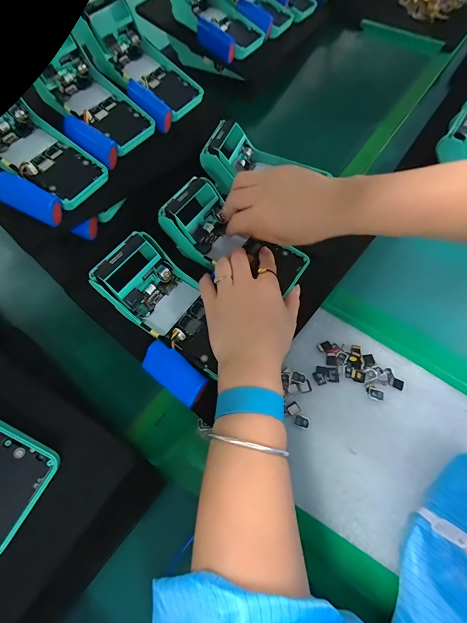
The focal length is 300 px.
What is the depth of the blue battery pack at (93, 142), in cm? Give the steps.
Edge pixels: (63, 118), (117, 159)
Real span ≈ 8.4 cm
Span in the image = √((117 - 63)² + (159 - 118)²) = 68 px
Distance = focal length × real span / span in the image = 300 × 8.4 / 68 = 37.1 cm
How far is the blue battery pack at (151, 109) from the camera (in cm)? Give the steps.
Edge pixels: (129, 80), (170, 127)
Real span ≈ 8.5 cm
Span in the image = √((170 - 129)² + (127 - 80)²) = 62 px
Distance = focal length × real span / span in the image = 300 × 8.5 / 62 = 41.1 cm
